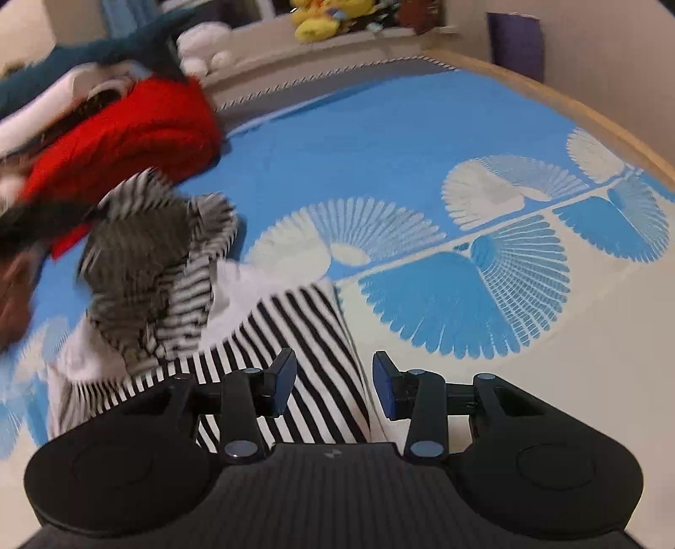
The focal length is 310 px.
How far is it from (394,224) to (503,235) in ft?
0.481

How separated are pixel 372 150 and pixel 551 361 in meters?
0.464

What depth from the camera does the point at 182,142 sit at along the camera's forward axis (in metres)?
0.582

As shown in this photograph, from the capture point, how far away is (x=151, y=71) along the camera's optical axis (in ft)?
1.939

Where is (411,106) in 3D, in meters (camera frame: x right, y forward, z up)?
(0.184, 0.655, 0.425)

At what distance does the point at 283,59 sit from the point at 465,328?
1083 mm

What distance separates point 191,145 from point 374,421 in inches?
25.70

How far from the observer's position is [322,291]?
33.9 cm

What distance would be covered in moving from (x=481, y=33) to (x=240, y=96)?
3.092 feet

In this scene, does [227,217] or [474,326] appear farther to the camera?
[227,217]

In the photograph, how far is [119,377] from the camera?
337mm

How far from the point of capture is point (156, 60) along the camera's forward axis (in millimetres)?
566

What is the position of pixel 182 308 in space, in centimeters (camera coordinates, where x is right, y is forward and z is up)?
(-19.8, 37.5, -3.2)

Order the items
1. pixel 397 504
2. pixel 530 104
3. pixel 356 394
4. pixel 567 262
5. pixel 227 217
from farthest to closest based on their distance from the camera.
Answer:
pixel 530 104, pixel 227 217, pixel 567 262, pixel 356 394, pixel 397 504

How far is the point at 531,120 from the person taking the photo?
0.523 meters

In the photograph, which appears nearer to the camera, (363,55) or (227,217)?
(227,217)

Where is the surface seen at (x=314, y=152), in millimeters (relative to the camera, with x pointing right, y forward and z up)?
(-41, 590, 261)

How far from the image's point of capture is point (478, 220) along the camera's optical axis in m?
0.381

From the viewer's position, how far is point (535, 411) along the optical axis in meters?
0.066

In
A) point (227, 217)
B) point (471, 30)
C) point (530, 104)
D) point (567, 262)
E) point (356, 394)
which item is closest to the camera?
point (356, 394)

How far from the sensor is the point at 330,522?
39 millimetres

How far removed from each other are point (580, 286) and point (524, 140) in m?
0.351

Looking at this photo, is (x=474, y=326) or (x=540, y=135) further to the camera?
(x=540, y=135)
